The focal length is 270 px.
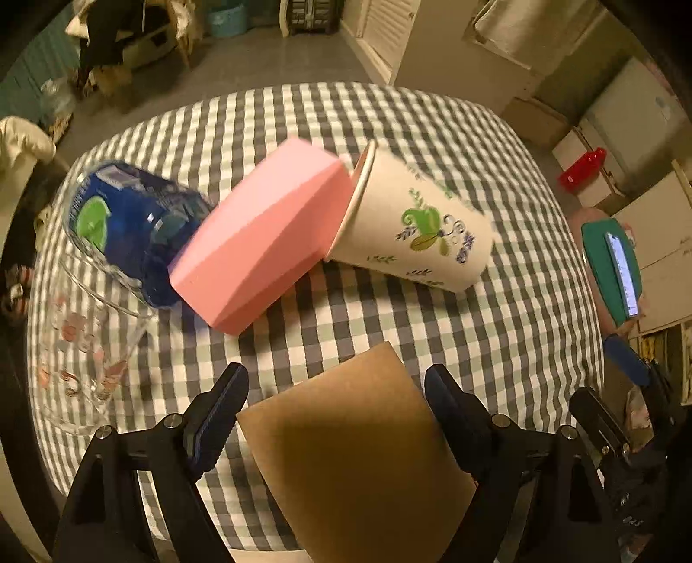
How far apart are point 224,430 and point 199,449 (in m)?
0.019

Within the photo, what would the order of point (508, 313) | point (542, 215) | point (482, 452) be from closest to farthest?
point (482, 452)
point (508, 313)
point (542, 215)

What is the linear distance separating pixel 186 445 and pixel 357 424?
61mm

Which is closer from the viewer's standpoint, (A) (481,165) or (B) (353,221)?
(B) (353,221)

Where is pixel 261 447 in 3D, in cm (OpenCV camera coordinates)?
(-2.9, 5.9, 8.9)

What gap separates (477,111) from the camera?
23.6cm

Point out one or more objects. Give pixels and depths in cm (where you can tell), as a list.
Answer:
- clear glass [82, 351]
- checked table [497, 346]: 15.9 cm
- plain brown paper cup [355, 451]: 8.8 cm
- blue bottle [126, 225]: 9.6 cm
- pink box [259, 234]: 10.8 cm

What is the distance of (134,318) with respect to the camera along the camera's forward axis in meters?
0.142

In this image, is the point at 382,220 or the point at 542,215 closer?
the point at 382,220

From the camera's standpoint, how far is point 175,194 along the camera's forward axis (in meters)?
0.107

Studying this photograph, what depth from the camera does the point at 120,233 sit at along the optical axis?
3.77 inches

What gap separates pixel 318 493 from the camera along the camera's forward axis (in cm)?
8.2

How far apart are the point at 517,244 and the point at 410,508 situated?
208 millimetres

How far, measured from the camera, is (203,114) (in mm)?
194

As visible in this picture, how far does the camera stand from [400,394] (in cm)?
9.6

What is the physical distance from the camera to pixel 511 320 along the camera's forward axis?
0.166 m

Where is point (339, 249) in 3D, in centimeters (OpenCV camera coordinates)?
(0.1, -2.2, 12.1)

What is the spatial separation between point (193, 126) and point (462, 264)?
0.256 m
